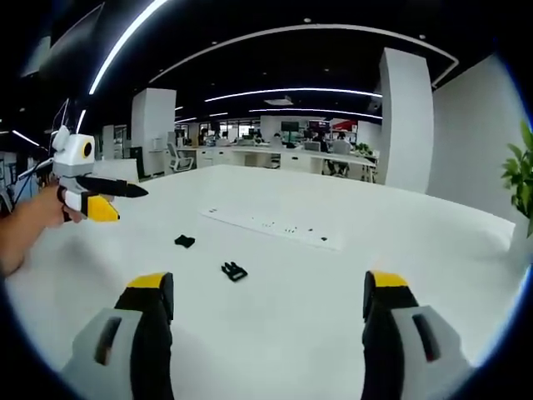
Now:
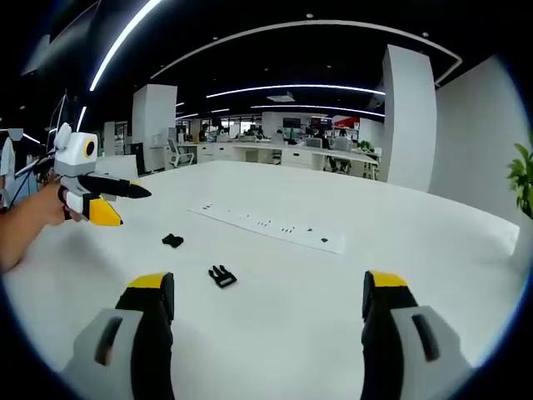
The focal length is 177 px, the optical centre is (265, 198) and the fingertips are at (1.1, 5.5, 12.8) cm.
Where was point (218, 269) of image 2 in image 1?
[230, 265]
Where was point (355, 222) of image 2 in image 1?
[352, 222]
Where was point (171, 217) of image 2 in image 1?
[180, 220]
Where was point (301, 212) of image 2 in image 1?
[302, 212]
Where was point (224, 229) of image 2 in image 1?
[231, 230]
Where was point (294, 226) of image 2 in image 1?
[296, 226]
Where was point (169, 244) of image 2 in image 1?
[181, 245]
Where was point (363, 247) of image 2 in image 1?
[361, 245]
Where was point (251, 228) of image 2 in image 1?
[256, 229]
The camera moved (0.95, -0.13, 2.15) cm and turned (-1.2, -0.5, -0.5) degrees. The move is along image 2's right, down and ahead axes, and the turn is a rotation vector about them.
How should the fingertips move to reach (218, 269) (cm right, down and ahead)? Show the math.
In image 1: (230, 265)
Lens distortion: too large to triangulate
Depth ≈ 18.2 cm
Right of the camera ≈ -5.3 cm
Down from the camera ≈ 7.9 cm
Offset = (right, down, depth) - fingertips = (-5.3, 7.9, 18.2) - (1.1, 5.5, 12.8) = (-6.4, 2.4, 5.4) cm
Between the fingers? no
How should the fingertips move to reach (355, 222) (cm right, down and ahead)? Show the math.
In image 1: (352, 222)
Lens distortion: small
With the camera's turn undone = (352, 222) rotated by (1.2, 0.5, 0.5) degrees = (353, 219)
Parallax in y = 219 - 222 = -3 px, too small to triangulate
Depth ≈ 29.7 cm
Right of the camera ≈ 16.7 cm
Down from the camera ≈ 4.3 cm
Offset = (right, down, depth) - fingertips = (16.7, 4.3, 29.7) - (1.1, 5.5, 12.8) = (15.6, -1.2, 16.9) cm
Between the fingers? no
